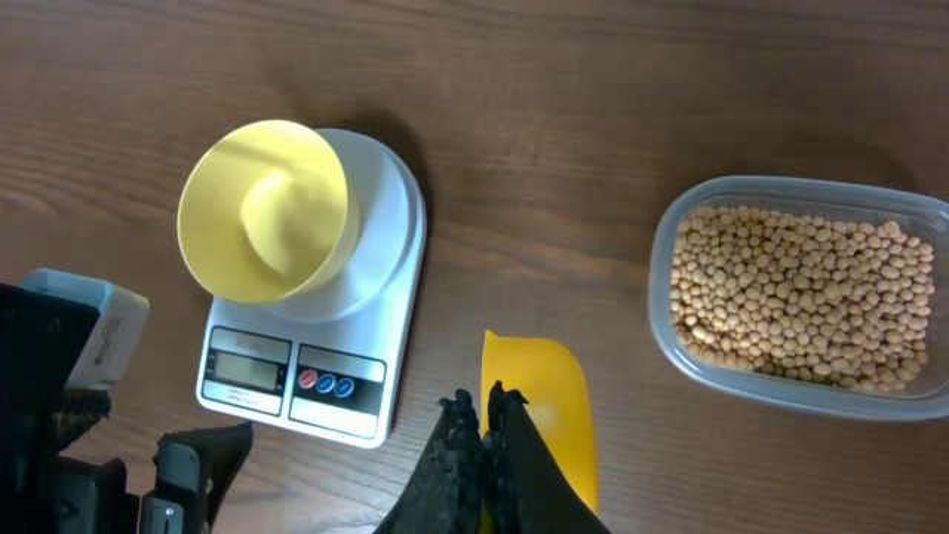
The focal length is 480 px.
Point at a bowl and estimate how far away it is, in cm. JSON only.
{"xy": [835, 200], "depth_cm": 25.8}
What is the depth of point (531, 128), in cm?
36.7
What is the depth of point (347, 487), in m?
0.341
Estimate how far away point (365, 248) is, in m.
0.330
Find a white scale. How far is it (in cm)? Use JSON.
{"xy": [301, 355], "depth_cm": 34.3}
